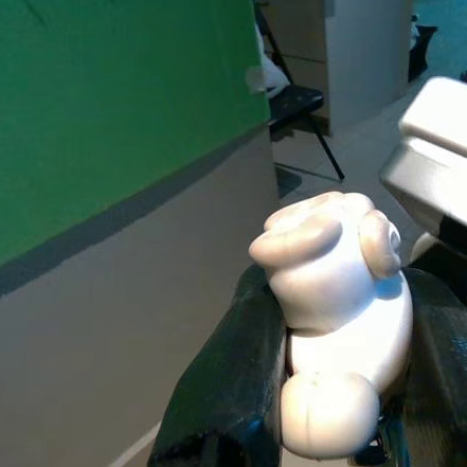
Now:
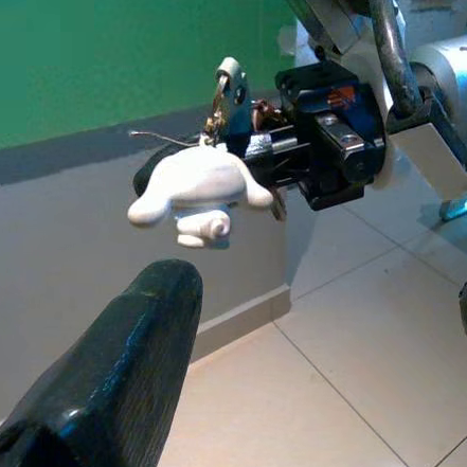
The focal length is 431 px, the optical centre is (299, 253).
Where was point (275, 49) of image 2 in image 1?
[245, 88]
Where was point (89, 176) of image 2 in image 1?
[91, 260]
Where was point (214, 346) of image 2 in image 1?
hidden
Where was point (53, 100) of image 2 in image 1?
[42, 201]
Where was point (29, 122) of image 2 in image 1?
[23, 229]
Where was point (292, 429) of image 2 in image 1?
hidden
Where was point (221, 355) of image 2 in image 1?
hidden
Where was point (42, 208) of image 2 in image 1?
[52, 302]
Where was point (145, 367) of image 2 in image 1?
on the gripper
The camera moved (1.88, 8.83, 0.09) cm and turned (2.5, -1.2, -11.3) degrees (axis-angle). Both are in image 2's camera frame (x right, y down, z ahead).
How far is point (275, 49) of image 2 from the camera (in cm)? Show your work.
Same point in image 1: (245, 88)
Lens distortion: small
With the camera's turn undone = (245, 88) rotated by (-2.5, 1.2, 11.3) degrees = (286, 103)
Parallax in y = 103 - 49 = 54 px
Pixels from centre = 103 - 253 = -150 px
Depth = (focal length × move down - pixels from centre × move ahead) / parallax = (431 × 8.83 - (-150) × 0.09) / 54 = (3805.73 - (-13.5)) / 54 = 3819.23 / 54 = 70.7 cm
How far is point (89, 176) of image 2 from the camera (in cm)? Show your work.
Same point in image 1: (91, 260)
Lens distortion: small
With the camera's turn undone = (91, 260) rotated by (-2.5, 1.2, 11.3) degrees = (103, 239)
Parallax in y = 239 - 176 = 63 px
Pixels from centre = 239 - 253 = -14 px
Depth = (focal length × move down - pixels from centre × move ahead) / parallax = (431 × 8.83 - (-14) × 0.09) / 63 = (3805.73 - (-1.26)) / 63 = 3806.99 / 63 = 60.4 cm
